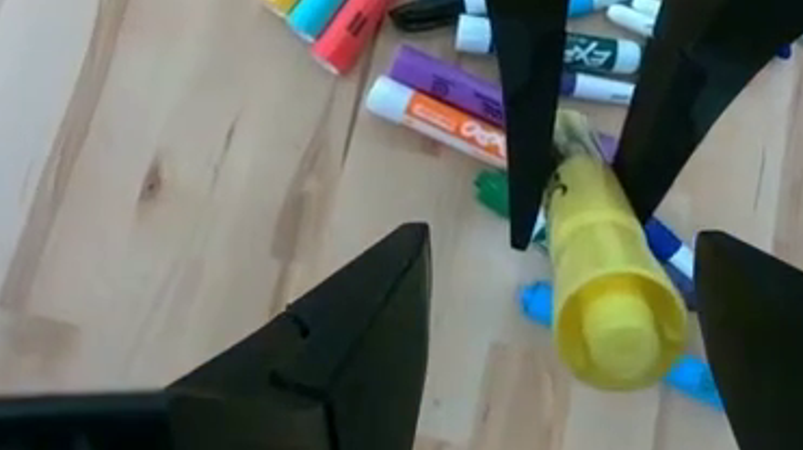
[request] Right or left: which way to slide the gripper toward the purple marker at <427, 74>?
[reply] Going by the photo, left.
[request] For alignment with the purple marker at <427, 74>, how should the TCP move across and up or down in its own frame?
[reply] The gripper should go 2.0 in left and 1.3 in down.
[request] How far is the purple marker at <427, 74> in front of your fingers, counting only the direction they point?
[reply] The purple marker at <427, 74> is 9.1 in ahead.
